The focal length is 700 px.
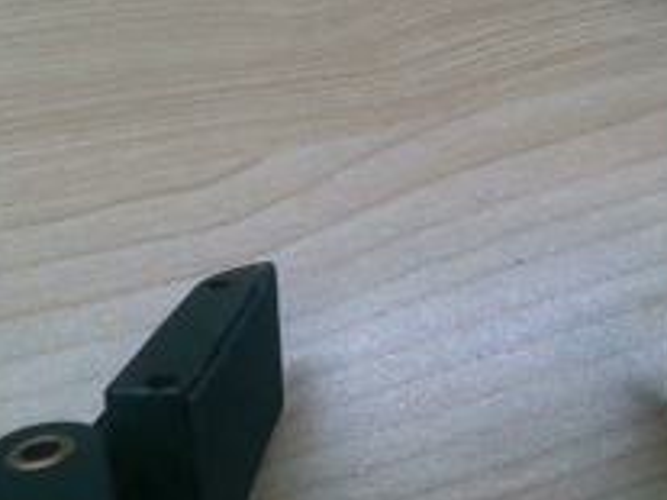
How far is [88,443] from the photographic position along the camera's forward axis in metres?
0.067

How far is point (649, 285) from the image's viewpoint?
113 millimetres

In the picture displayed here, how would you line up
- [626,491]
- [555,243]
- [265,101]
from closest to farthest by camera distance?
[626,491], [555,243], [265,101]

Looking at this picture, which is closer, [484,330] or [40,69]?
[484,330]

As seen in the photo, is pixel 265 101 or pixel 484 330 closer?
pixel 484 330

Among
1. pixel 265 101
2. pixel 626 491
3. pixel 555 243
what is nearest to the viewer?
pixel 626 491

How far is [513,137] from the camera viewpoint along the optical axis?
133 mm

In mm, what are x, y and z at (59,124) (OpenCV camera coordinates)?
(-53, -24, 144)

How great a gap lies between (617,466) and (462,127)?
0.226 ft

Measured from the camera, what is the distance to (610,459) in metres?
0.099

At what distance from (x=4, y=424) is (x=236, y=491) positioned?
0.052 metres

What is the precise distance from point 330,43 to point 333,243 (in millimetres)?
50

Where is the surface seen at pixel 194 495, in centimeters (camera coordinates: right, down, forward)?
(-1.3, 2.3, 6.7)

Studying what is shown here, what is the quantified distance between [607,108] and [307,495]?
0.303 feet

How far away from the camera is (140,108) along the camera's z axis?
5.67 inches

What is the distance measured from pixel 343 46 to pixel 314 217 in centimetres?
4.3

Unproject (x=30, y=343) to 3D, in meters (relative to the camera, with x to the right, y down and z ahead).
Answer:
(-0.048, 0.015, 0.118)

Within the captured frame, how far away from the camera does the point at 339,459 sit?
103 mm

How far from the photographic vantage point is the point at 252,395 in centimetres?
8.2

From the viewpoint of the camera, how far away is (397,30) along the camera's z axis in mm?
150

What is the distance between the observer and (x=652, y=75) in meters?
0.138

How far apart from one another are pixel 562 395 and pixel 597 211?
0.036 meters

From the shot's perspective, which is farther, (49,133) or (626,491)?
(49,133)
